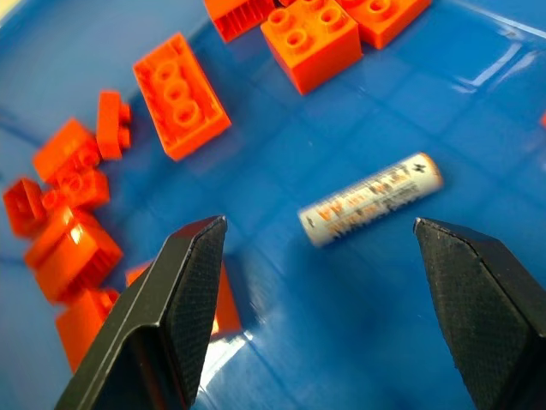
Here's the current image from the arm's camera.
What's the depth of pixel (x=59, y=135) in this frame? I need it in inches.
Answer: 6.4 in
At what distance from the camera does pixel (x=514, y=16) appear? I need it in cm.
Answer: 12.8 cm
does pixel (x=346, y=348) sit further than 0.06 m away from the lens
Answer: Yes
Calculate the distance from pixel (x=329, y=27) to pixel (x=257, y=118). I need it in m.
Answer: 0.046 m
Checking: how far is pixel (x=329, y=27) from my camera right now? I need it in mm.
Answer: 131 mm
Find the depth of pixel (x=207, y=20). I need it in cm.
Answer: 18.1 cm
